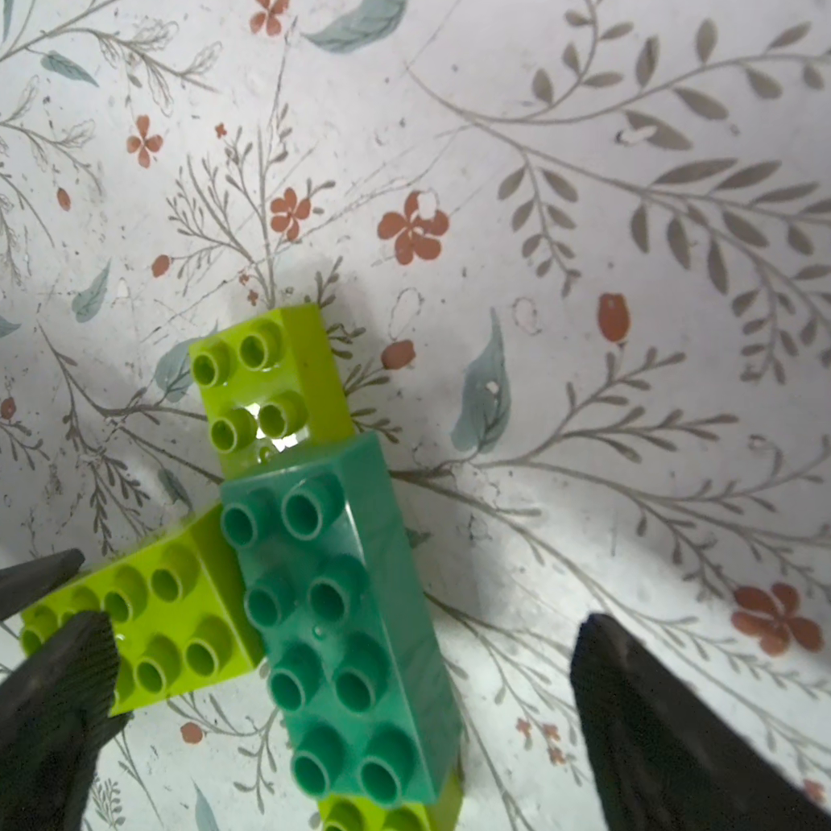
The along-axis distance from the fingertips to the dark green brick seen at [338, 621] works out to one centimetre.
